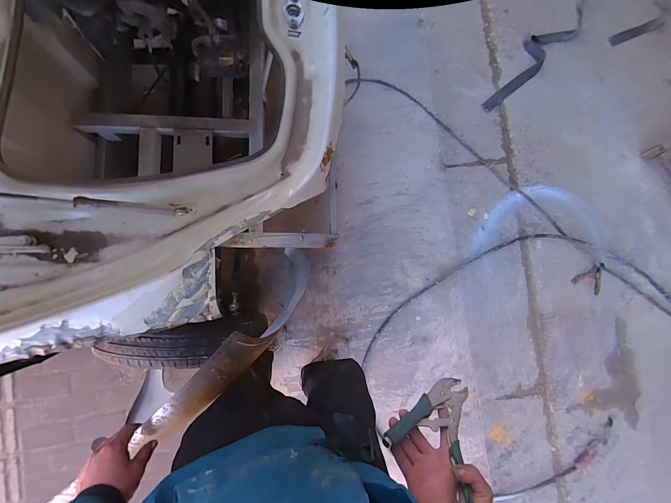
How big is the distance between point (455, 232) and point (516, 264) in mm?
308

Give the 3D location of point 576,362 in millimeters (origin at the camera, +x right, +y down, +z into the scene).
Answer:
(1020, 470, 1255)

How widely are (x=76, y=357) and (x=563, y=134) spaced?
2370mm

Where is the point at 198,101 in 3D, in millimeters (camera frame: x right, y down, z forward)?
(-531, -585, 1154)

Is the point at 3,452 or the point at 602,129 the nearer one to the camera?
the point at 3,452

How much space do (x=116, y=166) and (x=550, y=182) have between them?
1702 millimetres

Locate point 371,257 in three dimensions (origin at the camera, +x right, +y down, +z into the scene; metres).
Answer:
(0.160, 0.025, 1.316)

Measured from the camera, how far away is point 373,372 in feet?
4.211

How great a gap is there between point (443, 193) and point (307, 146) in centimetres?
87.8

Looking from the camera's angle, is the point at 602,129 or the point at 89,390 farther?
the point at 602,129

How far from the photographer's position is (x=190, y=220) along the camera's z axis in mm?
502

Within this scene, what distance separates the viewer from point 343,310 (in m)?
1.307

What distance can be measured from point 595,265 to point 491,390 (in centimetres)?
72.8

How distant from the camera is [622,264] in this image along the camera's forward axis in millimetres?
1344

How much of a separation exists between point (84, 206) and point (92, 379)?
1289 mm

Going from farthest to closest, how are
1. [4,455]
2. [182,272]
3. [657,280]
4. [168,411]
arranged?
[657,280] → [4,455] → [168,411] → [182,272]

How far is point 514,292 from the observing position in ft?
4.135

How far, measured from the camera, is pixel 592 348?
125.9 centimetres

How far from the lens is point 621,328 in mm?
1290

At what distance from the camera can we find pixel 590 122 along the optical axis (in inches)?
55.37

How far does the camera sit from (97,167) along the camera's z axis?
0.874 metres

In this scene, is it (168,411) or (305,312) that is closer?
(168,411)

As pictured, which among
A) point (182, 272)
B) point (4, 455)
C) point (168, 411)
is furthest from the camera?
point (4, 455)
